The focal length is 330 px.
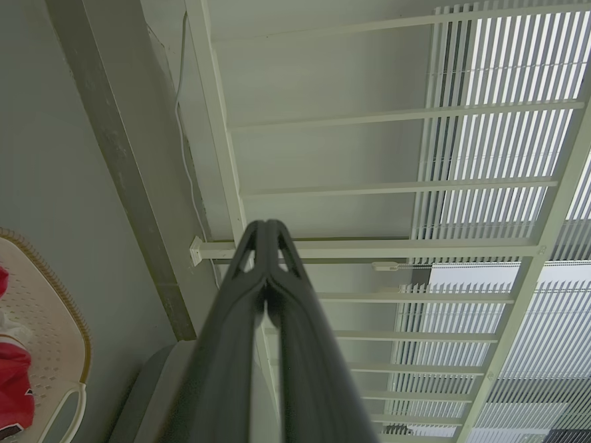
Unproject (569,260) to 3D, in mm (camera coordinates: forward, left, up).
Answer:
(1097, -846, -121)

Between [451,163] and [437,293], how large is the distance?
45.0 cm

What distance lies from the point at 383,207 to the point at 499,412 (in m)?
1.127

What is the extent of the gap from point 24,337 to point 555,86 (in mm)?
1137

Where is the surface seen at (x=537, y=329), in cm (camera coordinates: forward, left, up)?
(123.2, -84.1, -37.7)

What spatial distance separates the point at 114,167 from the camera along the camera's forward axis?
678 mm

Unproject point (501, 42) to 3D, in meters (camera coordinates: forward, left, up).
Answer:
(0.743, -0.448, 0.391)

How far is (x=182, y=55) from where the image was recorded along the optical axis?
2.681ft

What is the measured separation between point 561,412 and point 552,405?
7.3cm

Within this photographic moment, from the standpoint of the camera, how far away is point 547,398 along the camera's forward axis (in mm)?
1433

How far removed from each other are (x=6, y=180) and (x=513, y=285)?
1.233 m

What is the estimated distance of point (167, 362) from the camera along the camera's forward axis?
2.413ft

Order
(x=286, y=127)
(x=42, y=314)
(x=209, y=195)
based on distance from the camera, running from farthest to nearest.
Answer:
(x=209, y=195) > (x=286, y=127) > (x=42, y=314)

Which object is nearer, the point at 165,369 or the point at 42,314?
the point at 42,314

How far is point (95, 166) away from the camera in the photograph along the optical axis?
2.078 ft

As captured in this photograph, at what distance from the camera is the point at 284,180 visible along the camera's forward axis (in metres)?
1.080

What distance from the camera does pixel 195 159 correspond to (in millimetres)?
1023

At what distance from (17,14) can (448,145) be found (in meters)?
0.925

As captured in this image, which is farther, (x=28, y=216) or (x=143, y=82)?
(x=143, y=82)

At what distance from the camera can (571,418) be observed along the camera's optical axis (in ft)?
4.903

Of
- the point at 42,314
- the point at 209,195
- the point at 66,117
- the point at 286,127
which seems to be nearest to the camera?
the point at 42,314

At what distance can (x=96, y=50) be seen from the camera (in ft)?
1.792
